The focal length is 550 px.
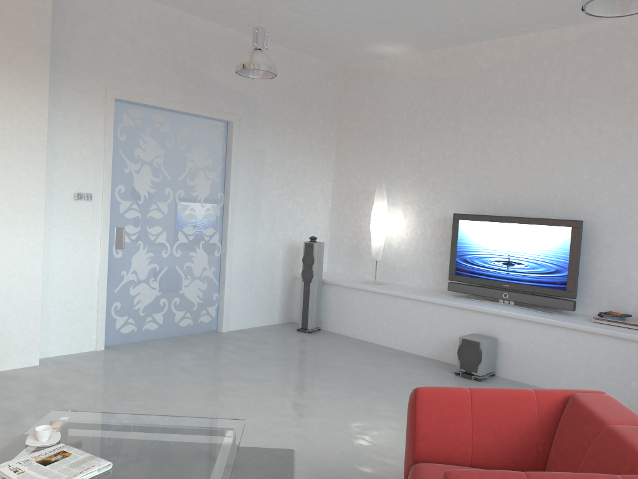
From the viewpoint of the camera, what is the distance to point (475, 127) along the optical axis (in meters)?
6.24

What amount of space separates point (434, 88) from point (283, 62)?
1.89 meters

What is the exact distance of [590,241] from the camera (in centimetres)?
540

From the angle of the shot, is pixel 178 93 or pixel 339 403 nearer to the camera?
pixel 339 403

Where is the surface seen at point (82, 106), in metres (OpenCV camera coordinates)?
(-2.20, -1.24, 5.15)

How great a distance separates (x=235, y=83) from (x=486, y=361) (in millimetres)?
4068

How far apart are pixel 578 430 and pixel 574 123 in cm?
398

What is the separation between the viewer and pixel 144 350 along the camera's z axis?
18.2 ft

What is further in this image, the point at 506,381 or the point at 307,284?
the point at 307,284

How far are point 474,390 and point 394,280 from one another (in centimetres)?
435

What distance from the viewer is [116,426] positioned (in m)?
2.95

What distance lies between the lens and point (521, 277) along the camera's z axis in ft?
18.5

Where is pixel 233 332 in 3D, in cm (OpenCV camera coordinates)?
(-102, 110, 655)

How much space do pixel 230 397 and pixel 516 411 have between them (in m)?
2.42

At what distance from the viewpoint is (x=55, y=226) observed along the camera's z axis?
5.06 m

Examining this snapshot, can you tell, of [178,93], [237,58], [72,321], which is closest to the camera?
[72,321]

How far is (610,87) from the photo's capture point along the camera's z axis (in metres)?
5.28

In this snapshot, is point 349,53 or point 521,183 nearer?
point 521,183

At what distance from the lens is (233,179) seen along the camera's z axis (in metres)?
6.46

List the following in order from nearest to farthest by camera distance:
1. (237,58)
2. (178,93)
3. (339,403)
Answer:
(339,403)
(178,93)
(237,58)

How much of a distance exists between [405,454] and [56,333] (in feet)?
12.4

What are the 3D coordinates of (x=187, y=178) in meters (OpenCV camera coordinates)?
(-1.46, -0.68, 6.14)

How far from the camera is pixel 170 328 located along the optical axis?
6.13 m
